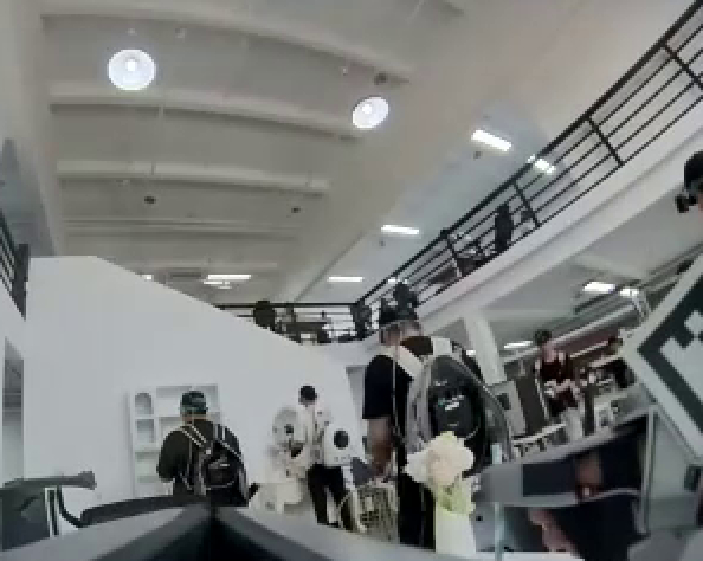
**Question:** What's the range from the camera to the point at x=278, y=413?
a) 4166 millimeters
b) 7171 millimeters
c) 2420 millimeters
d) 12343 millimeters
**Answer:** a

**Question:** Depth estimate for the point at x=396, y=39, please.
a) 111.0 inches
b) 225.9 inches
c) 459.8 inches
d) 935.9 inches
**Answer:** b

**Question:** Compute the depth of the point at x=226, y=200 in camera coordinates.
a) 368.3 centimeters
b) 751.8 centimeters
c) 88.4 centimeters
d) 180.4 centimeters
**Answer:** b

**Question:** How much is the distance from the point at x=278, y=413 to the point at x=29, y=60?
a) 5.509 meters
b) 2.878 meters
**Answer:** a

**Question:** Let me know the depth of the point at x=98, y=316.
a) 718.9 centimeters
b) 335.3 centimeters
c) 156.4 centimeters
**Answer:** b

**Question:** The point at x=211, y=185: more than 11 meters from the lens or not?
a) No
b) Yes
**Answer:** a

